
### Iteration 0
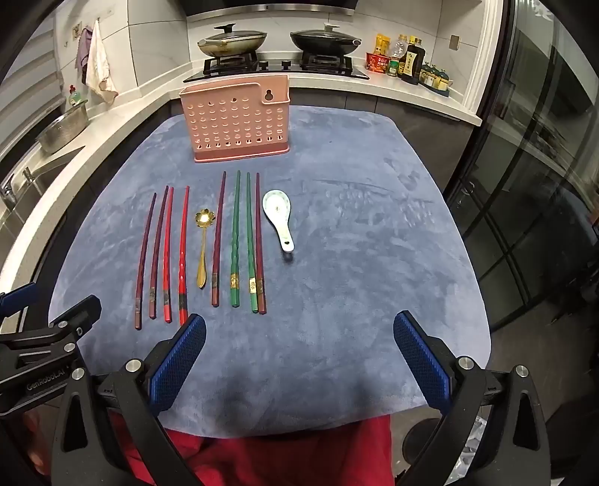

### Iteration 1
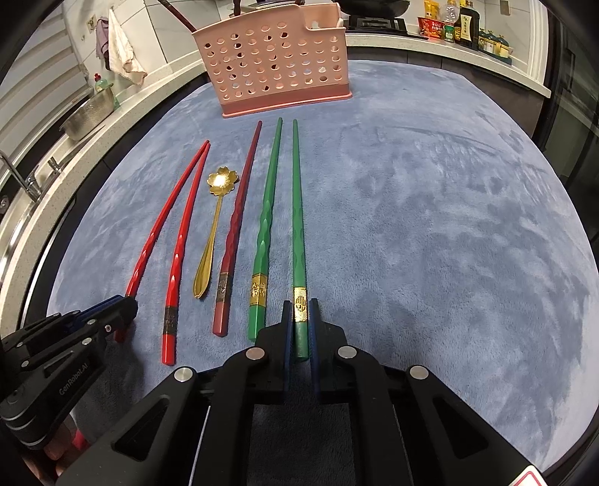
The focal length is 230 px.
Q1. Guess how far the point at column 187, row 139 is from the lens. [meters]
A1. 0.274 meters

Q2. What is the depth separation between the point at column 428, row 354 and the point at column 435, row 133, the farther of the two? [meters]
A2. 0.095 meters

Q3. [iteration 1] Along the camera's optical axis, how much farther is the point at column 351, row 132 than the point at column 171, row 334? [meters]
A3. 0.082 meters

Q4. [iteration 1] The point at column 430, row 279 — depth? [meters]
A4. 0.121 meters

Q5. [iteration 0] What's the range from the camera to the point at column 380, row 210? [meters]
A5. 0.336 meters

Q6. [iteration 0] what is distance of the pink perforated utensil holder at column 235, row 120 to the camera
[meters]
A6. 0.336 meters

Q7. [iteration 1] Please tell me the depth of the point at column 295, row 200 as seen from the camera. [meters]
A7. 0.168 meters

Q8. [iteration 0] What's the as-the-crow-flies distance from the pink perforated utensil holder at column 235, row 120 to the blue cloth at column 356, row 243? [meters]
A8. 0.282 meters

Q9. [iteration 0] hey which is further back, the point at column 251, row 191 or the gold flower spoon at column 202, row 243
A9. the point at column 251, row 191

